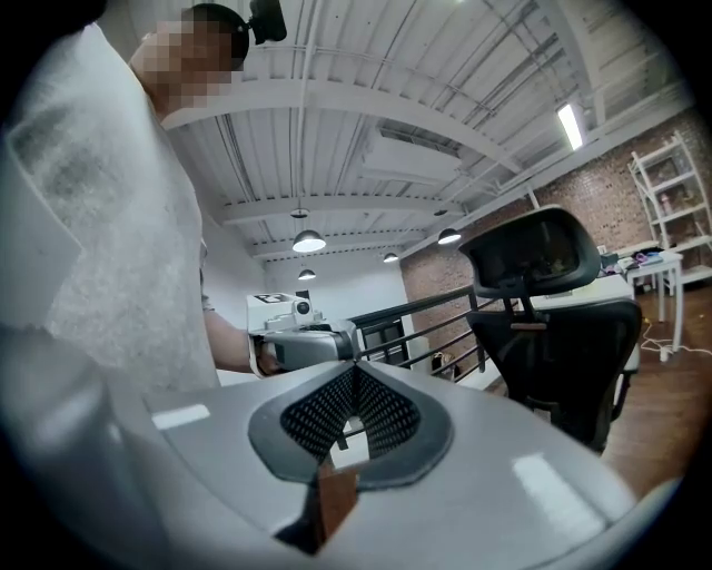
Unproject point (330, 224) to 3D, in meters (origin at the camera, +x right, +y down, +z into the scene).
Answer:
(-0.669, -1.402, 4.065)

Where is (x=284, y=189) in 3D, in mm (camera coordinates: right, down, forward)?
(-1199, -1475, 2419)

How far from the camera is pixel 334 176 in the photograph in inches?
94.17

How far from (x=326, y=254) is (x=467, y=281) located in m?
4.912

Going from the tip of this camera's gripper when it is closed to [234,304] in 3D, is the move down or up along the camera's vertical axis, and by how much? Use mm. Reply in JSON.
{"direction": "down", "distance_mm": 411}

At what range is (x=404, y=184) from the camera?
114.77 inches

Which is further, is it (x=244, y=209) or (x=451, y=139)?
(x=244, y=209)

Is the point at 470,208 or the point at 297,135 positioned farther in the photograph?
the point at 470,208

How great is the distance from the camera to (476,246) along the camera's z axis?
1.201ft

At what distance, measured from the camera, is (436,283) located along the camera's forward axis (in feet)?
18.618

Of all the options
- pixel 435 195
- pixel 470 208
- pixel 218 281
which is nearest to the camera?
pixel 218 281

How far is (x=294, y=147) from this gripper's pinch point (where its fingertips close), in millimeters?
2434

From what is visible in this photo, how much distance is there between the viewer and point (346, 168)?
2272 millimetres

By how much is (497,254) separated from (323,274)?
6.059 meters

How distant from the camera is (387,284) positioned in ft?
22.705

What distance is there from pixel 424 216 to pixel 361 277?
10.655 feet

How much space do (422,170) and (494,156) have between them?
129.1 cm

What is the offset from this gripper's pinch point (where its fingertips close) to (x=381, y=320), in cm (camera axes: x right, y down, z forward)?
(14.9, 19.0, 88.2)

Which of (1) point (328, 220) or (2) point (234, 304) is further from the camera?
(1) point (328, 220)

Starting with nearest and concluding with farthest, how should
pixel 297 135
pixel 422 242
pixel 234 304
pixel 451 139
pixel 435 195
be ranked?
pixel 297 135 → pixel 451 139 → pixel 234 304 → pixel 435 195 → pixel 422 242

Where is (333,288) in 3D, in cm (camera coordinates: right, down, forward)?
(-91.5, 33.6, 622.0)

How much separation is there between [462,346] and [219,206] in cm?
728.5

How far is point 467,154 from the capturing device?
214.1cm

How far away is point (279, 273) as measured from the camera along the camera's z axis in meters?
5.683

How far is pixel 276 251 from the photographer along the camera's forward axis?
425.5cm

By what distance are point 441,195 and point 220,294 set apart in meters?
4.917

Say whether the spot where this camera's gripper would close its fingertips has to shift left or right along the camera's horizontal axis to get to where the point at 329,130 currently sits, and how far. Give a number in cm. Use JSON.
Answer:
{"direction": "left", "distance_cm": 31.8}
